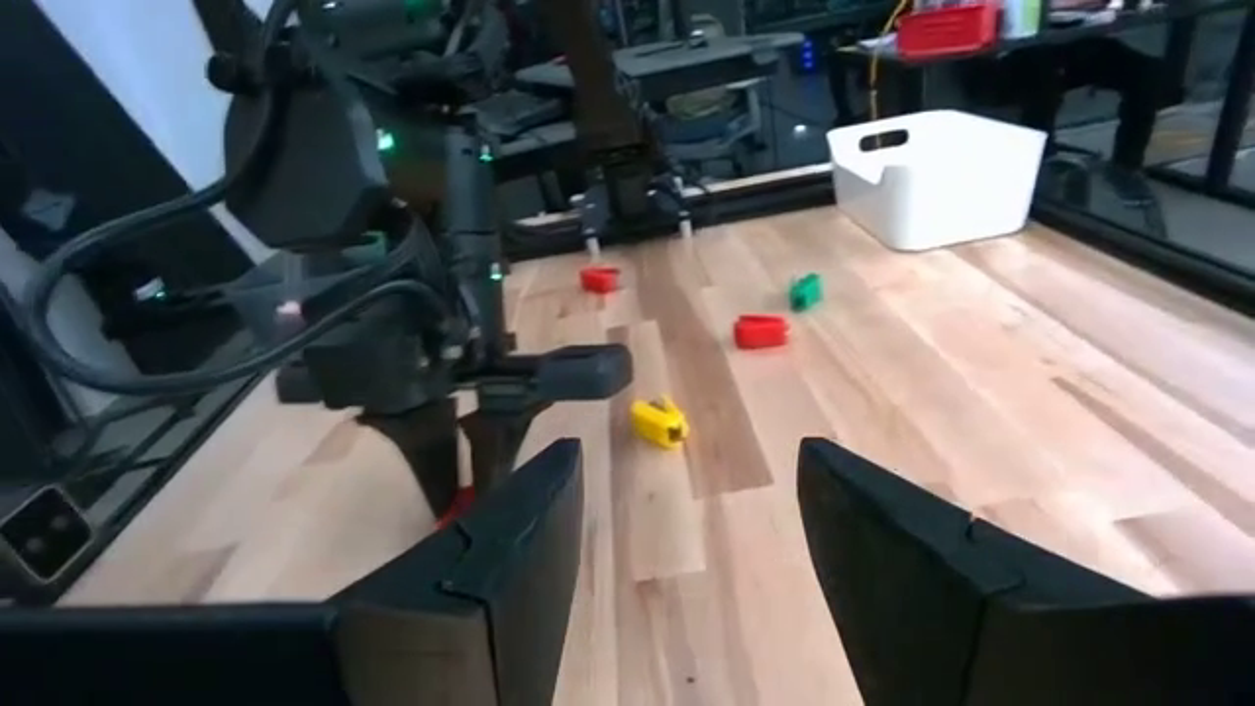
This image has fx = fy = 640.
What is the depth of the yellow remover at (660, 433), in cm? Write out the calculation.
Actual size ≈ 3.0 cm
Opposite edges: (656, 402), (663, 450)
Apparent size = sqrt((663 - 656)^2 + (450 - 402)^2) = 49 px
Depth = focal length * actual size / apparent size = 640 * 3.0 / 49 = 39.2 cm
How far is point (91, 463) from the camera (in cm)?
249.8
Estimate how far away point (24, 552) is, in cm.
34.1
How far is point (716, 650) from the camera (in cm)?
25.6
